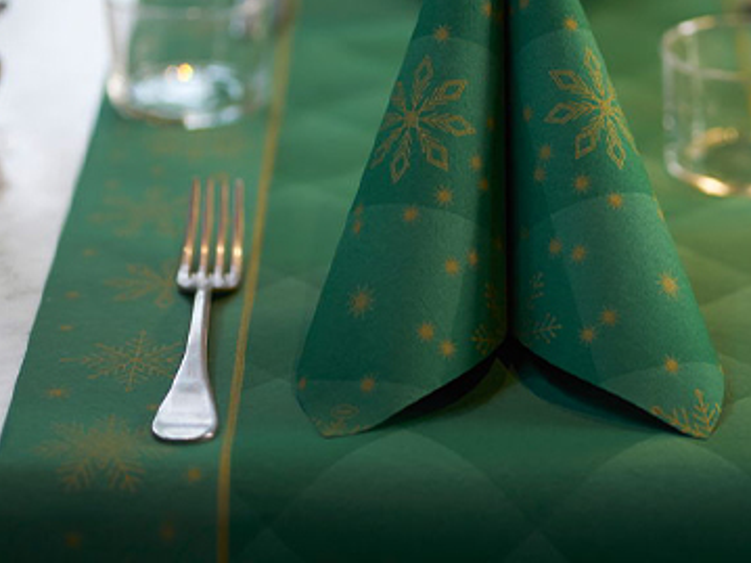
depth separation the folded green napkin at (505, 199) to the glass tumbler at (747, 103) = 23 cm
depth separation point (365, 402) to point (44, 147) = 23 cm
the silver fork at (201, 283) range from camera = 102 cm
distance camera to point (609, 210) = 94 cm
